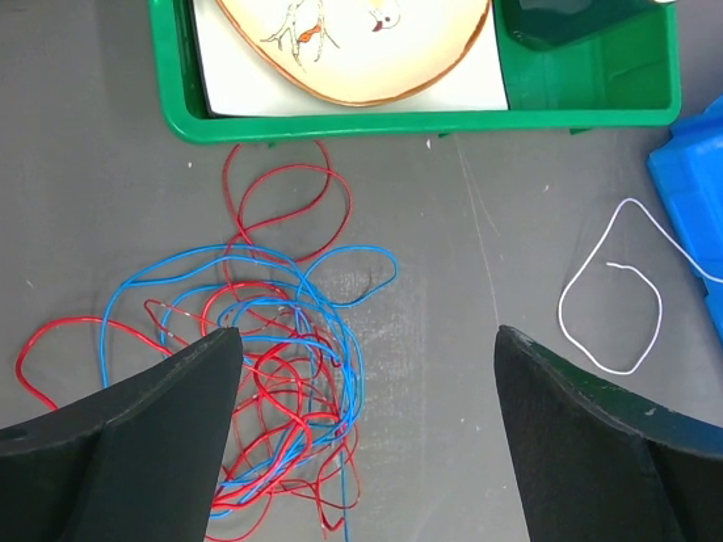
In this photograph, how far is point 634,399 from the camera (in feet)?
0.297

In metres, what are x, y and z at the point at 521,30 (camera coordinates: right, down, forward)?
(0.119, -0.179, 0.381)

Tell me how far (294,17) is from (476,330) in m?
0.253

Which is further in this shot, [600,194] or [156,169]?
[600,194]

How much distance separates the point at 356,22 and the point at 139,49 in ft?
0.437

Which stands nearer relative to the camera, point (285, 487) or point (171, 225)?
point (171, 225)

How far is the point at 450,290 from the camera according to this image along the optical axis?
387 mm

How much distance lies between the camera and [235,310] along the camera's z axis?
327mm

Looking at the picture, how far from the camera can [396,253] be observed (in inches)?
14.56

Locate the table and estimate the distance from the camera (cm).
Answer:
(610,305), 44.8 cm

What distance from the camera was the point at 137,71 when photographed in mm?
302

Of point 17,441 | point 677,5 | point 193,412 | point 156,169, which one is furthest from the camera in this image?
point 677,5

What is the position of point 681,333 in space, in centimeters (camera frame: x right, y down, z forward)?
(30.4, 6.0, 48.3)

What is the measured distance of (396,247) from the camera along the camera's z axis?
369 mm

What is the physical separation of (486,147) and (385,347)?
0.171 metres

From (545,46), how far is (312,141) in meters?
0.197

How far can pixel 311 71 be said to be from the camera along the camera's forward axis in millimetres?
311

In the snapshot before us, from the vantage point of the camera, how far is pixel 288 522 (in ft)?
1.132
